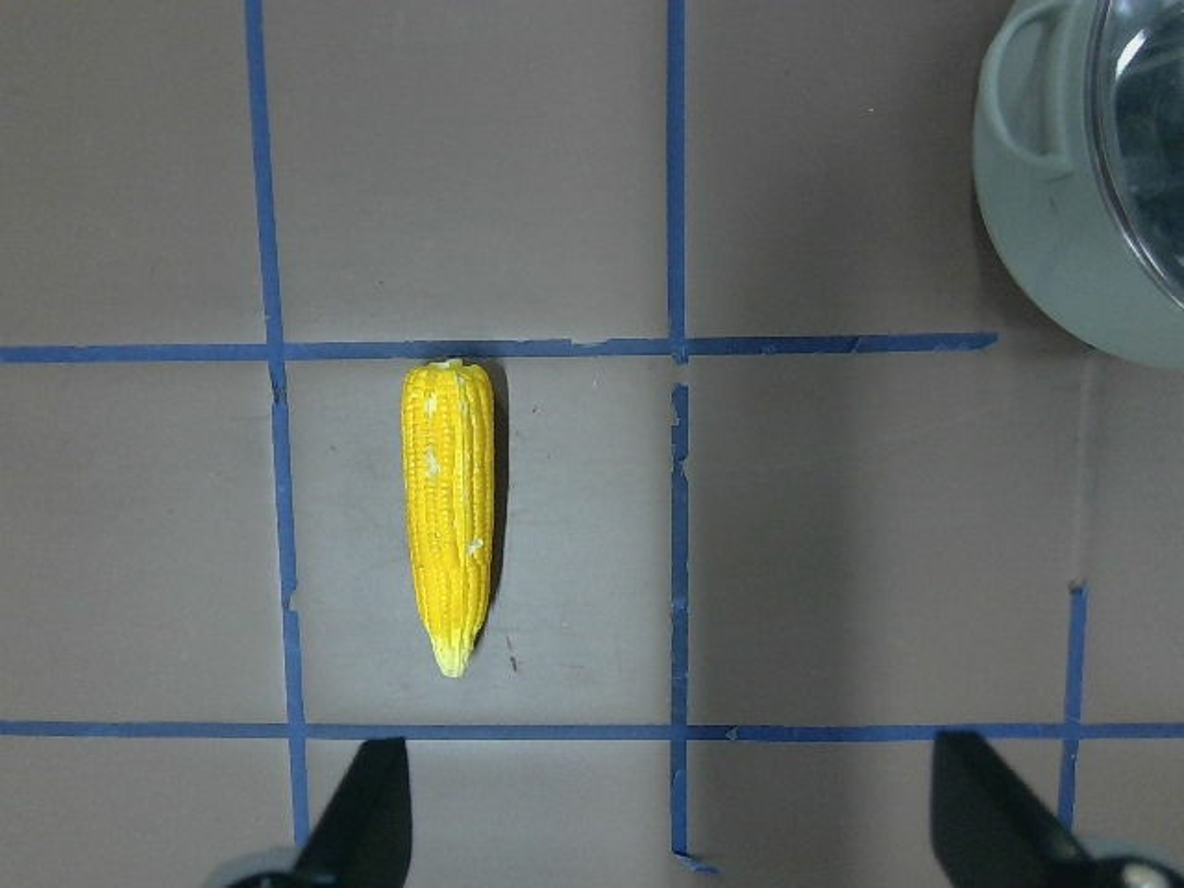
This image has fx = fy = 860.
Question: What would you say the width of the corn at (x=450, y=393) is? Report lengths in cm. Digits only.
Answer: 4.7

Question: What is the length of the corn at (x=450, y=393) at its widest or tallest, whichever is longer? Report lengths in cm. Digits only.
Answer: 18.4

